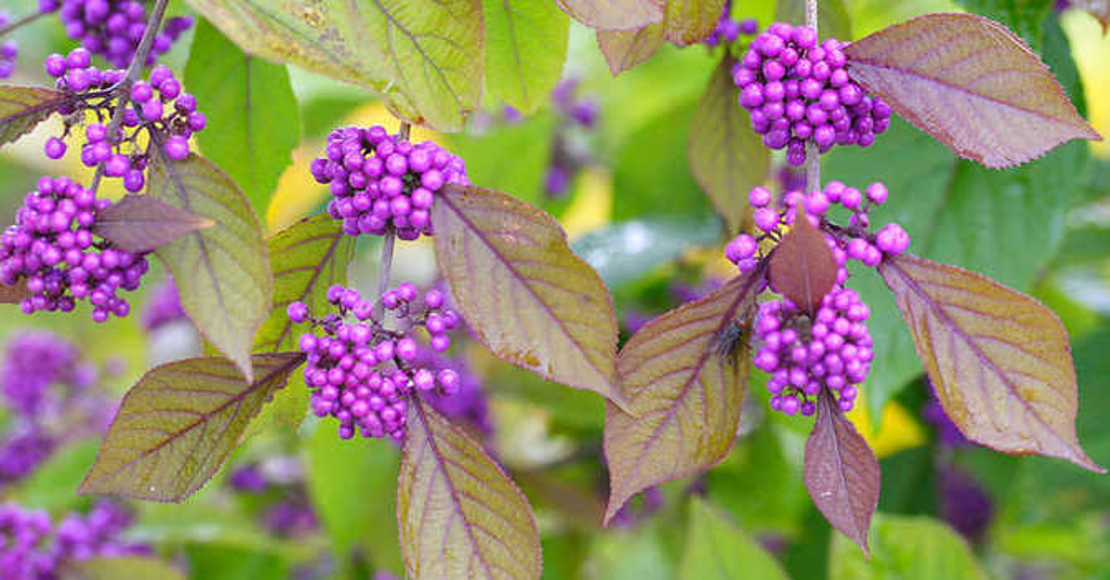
Seen from the camera, the dense berry bunch at x=839, y=312 lies at a depth of 29 cm.
Relative to the camera, the green leaf at x=953, y=224 sits at a depth of 42 cm.
The Euclidean distance from the dense berry bunch at x=839, y=312 to the green leaf at x=953, y=224 measures 15 cm.
